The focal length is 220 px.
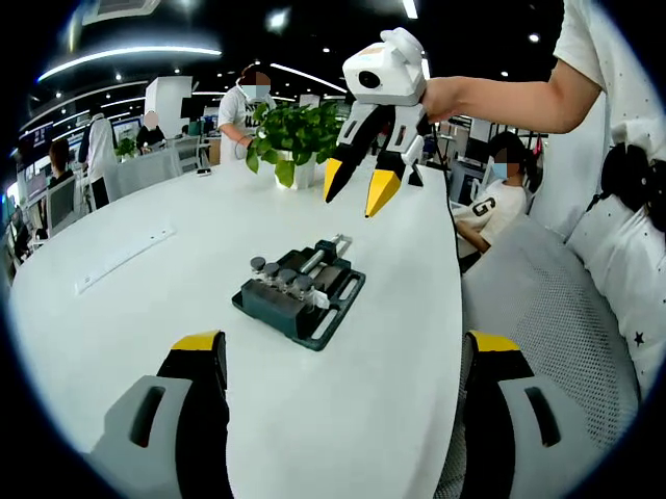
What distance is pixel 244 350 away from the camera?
203 millimetres

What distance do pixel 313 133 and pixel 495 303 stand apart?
630 millimetres

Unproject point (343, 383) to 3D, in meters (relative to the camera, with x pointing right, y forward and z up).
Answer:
(0.002, 0.186, -0.141)

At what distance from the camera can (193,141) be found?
233.5 centimetres

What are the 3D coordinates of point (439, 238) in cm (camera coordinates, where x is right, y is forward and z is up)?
(23.4, 49.4, 0.6)

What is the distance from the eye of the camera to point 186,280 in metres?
0.282

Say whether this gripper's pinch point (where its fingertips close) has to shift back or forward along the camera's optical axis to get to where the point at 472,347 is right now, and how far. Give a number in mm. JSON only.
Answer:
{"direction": "back", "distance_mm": 35}

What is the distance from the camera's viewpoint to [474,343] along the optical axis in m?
0.083

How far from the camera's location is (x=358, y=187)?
811 millimetres

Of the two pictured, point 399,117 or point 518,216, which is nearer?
point 399,117

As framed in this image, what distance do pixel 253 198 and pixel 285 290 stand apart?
0.477 metres

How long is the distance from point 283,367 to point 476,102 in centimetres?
38.6

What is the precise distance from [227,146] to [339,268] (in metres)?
1.433

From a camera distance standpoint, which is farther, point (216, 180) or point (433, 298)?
point (216, 180)

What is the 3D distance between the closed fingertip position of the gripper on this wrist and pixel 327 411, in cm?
10.7

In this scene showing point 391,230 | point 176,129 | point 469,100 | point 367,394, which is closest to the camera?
point 367,394

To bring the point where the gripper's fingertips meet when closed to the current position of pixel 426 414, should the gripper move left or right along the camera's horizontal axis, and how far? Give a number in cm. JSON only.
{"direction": "right", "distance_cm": 7.8}

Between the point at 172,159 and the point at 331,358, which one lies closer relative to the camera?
the point at 331,358

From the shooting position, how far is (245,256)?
35.9 centimetres

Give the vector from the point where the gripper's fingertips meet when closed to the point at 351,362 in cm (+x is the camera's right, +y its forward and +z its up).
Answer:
(0.6, 9.4, -7.1)

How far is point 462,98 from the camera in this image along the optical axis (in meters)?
0.203

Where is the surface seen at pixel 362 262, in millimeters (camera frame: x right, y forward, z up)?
(36, 381, -37)

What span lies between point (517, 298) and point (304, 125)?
0.680 meters

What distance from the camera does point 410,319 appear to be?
0.887 ft

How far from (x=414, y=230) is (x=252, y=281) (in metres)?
0.408

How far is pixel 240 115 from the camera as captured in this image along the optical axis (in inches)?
47.85

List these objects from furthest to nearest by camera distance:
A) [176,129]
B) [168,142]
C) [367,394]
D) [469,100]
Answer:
[176,129] → [168,142] → [469,100] → [367,394]
